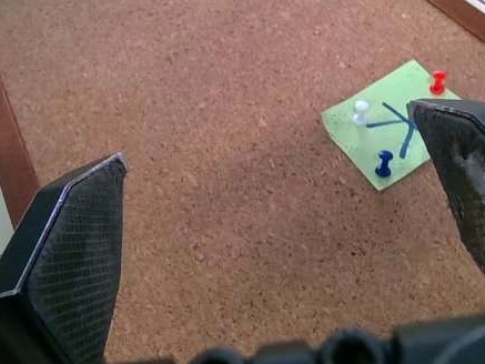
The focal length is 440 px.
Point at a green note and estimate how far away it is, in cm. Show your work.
Position in the image: (386, 131)
Endpoints: (369, 87), (416, 167)
Size in pixels = sqrt((416 - 369)^2 + (167 - 87)^2) = 93 px
Real size: about 5.5 cm
Distance from the camera = focal length * real size / size in pixels = 440 * 5.5 / 93 = 26.0 cm
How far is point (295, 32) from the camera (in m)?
0.289
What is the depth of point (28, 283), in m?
0.061
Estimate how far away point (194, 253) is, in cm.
20.9
